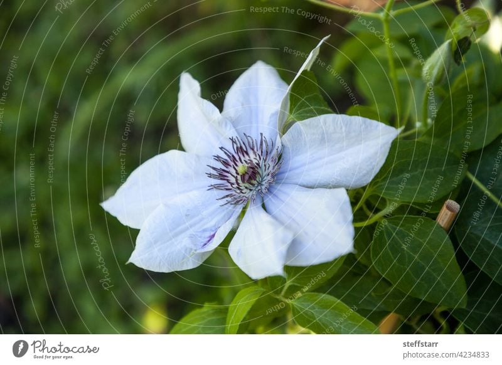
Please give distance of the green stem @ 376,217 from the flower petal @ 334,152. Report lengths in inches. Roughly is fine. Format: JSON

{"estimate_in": 2}

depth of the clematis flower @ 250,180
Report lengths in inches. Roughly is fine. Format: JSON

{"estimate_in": 16}

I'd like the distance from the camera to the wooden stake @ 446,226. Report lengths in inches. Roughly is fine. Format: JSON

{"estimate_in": 16}

